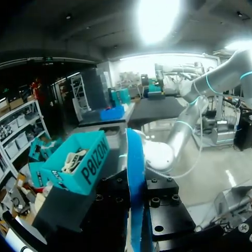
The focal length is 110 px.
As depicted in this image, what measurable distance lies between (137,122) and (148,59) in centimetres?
460.4

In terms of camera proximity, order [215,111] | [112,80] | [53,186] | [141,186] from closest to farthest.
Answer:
[141,186] → [53,186] → [215,111] → [112,80]

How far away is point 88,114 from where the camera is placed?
6.490 feet

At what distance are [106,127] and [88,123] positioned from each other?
1.018 feet

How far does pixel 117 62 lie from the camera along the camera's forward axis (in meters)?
4.979

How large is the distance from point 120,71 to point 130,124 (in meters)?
4.704

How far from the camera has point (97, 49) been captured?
448.2 centimetres

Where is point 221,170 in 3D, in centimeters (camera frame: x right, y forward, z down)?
(131.4, 101.3, 61.5)

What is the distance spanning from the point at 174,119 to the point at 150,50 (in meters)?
4.631

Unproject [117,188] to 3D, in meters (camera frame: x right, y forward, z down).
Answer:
(-0.008, 0.080, 0.051)

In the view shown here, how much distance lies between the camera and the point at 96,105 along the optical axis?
1.818m

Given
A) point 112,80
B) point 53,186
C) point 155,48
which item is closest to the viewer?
point 53,186

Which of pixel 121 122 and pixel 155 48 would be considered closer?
pixel 121 122

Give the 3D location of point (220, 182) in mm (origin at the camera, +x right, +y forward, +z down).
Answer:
(1148, 858, 708)

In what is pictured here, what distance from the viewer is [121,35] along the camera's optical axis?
129.81 inches

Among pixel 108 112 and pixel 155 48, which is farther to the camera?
pixel 155 48

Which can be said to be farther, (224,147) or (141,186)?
(224,147)

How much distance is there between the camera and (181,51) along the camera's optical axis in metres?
3.827

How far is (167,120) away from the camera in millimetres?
1207

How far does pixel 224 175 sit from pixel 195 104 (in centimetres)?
132.6

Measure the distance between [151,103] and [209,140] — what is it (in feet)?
4.121

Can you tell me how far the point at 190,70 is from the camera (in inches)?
37.87

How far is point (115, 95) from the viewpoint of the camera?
2.005 meters
